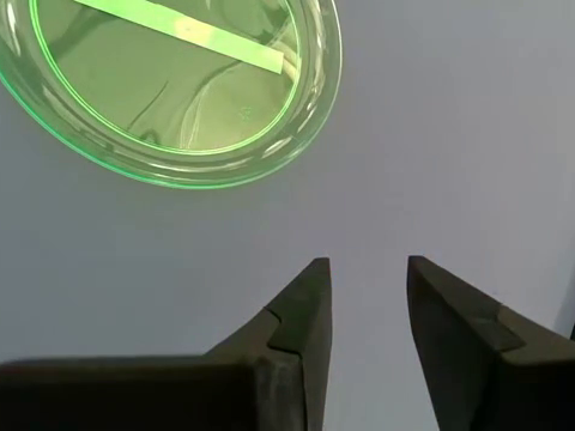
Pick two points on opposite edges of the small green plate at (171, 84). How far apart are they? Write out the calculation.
Physical span ≈ 14.9 cm
Opposite edges: (12, 94), (336, 94)
Apparent span = 336 - 12 = 324 px
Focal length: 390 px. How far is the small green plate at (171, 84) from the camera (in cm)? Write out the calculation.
Distance = focal length * physical span / apparent span = 390 * 14.9 / 324 = 17.9 cm
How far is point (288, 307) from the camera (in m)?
0.075
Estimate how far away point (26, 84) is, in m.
0.151
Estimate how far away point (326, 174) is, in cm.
22.0
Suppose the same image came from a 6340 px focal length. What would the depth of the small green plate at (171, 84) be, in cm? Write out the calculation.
Distance = focal length * physical span / apparent span = 6340 * 14.9 / 324 = 291.6 cm
